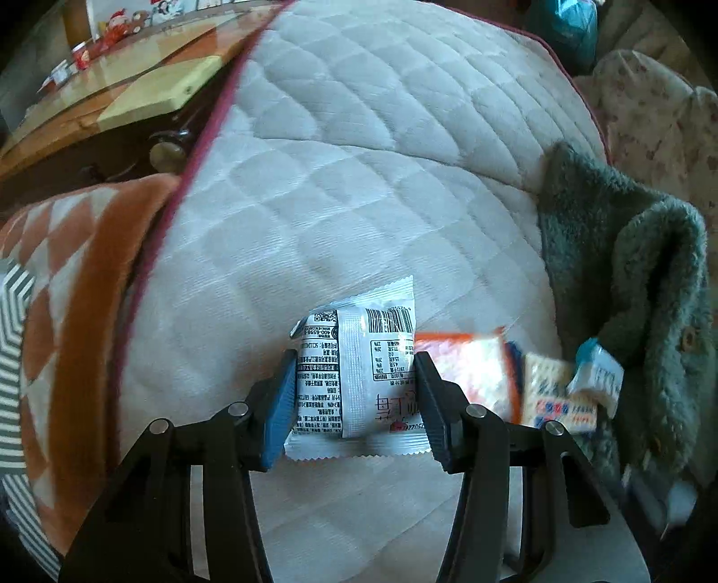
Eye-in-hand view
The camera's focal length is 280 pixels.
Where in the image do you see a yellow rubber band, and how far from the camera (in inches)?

I can't spot any yellow rubber band.

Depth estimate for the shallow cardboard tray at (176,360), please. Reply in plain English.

I don't see any shallow cardboard tray in this image.

Find which of the crinkly white foil snack packet at (359,373) and the spot at (188,292) lies farther from the camera. Reply in plain English.

That would be the spot at (188,292).

Where in the image can you see the quilted bed?

(351,189)

